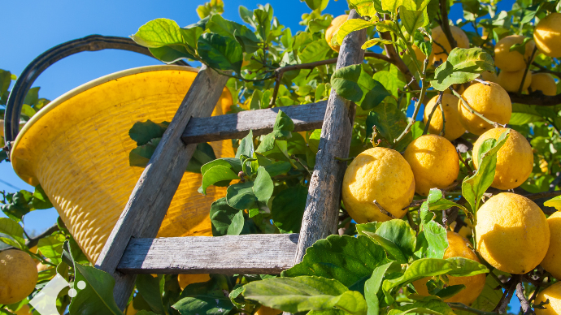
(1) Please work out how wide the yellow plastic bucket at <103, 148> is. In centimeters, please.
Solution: Approximately 31.7 centimeters
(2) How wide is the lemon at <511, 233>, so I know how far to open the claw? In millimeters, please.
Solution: Approximately 69 millimeters
